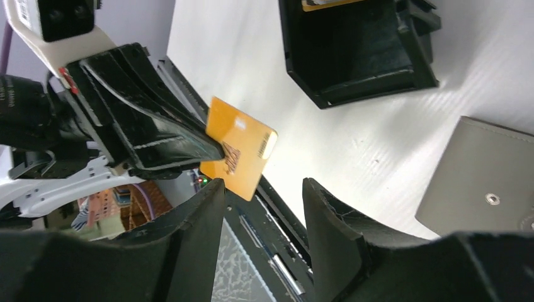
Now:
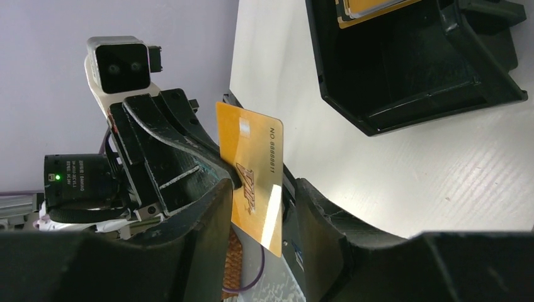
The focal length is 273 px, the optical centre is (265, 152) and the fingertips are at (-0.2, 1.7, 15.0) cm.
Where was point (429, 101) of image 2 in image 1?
[373, 83]
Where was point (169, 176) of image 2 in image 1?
[142, 138]
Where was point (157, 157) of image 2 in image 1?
[127, 120]
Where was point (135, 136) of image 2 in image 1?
[101, 100]
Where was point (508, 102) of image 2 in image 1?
[428, 88]
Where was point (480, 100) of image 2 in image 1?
[410, 85]
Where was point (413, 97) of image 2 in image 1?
[361, 79]
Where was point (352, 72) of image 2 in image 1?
[312, 52]
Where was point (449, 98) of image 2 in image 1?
[389, 81]
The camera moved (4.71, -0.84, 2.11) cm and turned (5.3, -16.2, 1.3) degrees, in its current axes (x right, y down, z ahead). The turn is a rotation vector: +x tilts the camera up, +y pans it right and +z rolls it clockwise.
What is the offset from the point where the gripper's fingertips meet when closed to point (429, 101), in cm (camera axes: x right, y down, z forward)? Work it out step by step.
Match in image 1: (373, 83)
Lens distortion: small
With the camera's turn undone = (373, 83) rotated by (-5.3, 16.2, -1.3) degrees = (471, 96)
Parallax in x = 471 - 429 = 42 px
Pixels from centre = 471 - 265 = 206 px
Depth = (focal length * move right - pixels from centre * move ahead) / parallax = (273 * 4.71 - 206 * 2.11) / 42 = (1285.83 - 434.66) / 42 = 851.17 / 42 = 20.3 cm
Right of the camera = (x - centre x) * depth / focal length = (429 - 265) * 20.3 / 273 = 12.2 cm
Down from the camera = (y - centre y) * depth / focal length = (101 - 152) * 20.3 / 273 = -3.8 cm
Offset = (right, down, depth) - fingertips = (12.2, -3.8, 20.3) - (-0.2, 1.7, 15.0) = (12.4, -5.5, 5.3) cm
If I closed now, would that point be between the fingertips? no
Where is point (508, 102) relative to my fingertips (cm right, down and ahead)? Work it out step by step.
Match in image 1: (428, 88)
Lens distortion: small
With the camera's turn undone = (428, 88) rotated by (-5.3, 16.2, -1.3) degrees = (551, 96)
Parallax in x = 551 - 508 = 43 px
Pixels from centre = 551 - 265 = 286 px
Depth = (focal length * move right - pixels from centre * move ahead) / parallax = (273 * 4.71 - 286 * 2.11) / 43 = (1285.83 - 603.46) / 43 = 682.37 / 43 = 15.9 cm
Right of the camera ~ 14.3 cm
Down from the camera ~ -3.0 cm
Offset = (right, down, depth) - fingertips = (14.3, -3.0, 15.9) - (-0.2, 1.7, 15.0) = (14.5, -4.7, 0.9) cm
If I closed now, would that point be between the fingertips? no
